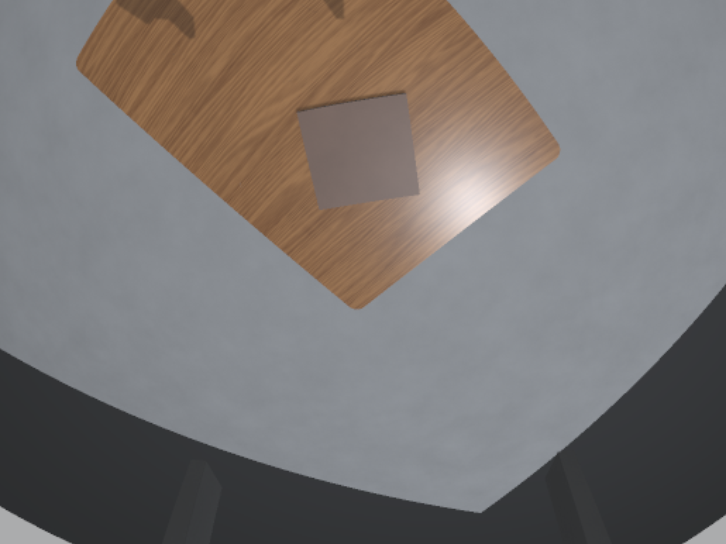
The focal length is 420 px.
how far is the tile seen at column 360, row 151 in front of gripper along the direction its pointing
274 millimeters

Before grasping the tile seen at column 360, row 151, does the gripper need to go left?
yes

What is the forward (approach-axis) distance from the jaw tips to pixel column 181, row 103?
279 millimeters

